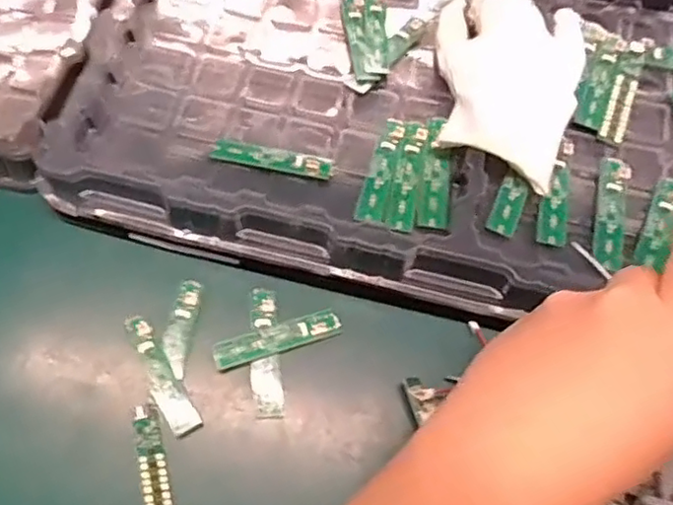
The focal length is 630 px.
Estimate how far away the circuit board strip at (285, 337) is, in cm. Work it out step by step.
Edges: (213, 358), (339, 318)
Actual span ≈ 8.7 cm
Apparent span = sqrt((339 - 213)^2 + (358 - 318)^2) = 132 px
Depth = focal length * actual span / apparent span = 630 * 8.7 / 132 = 41.5 cm
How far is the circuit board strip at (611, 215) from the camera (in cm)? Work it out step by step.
Edges: (615, 158), (605, 269)
Actual span ≈ 7.4 cm
Apparent span = sqrt((615 - 605)^2 + (269 - 158)^2) = 111 px
Depth = focal length * actual span / apparent span = 630 * 7.4 / 111 = 42.0 cm
